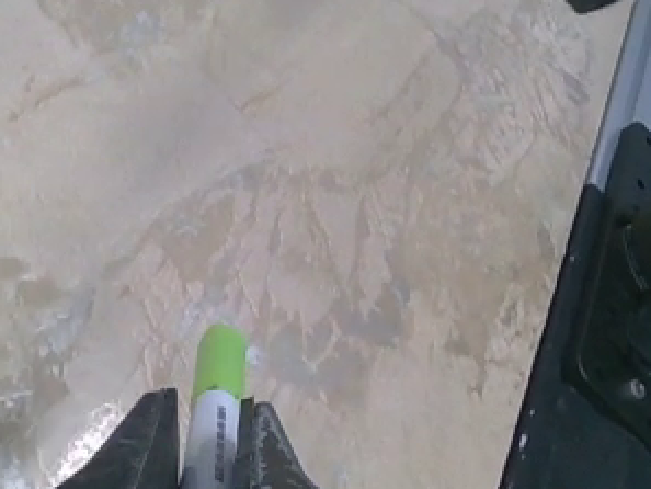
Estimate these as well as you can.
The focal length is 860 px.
farther item, the point at <413, 301> vs the point at <641, 29>: The point at <641, 29>.
depth to the point at <430, 283>: 37.2 cm.
Distance (the point at <432, 485>, the point at <641, 29>): 40.4 cm.
depth to the point at <235, 402>: 16.1 cm.
farther from viewpoint the point at <601, 3> vs the point at <432, 485>: The point at <432, 485>.
spatial distance the point at <430, 283> to the point at <235, 402>: 22.0 cm.
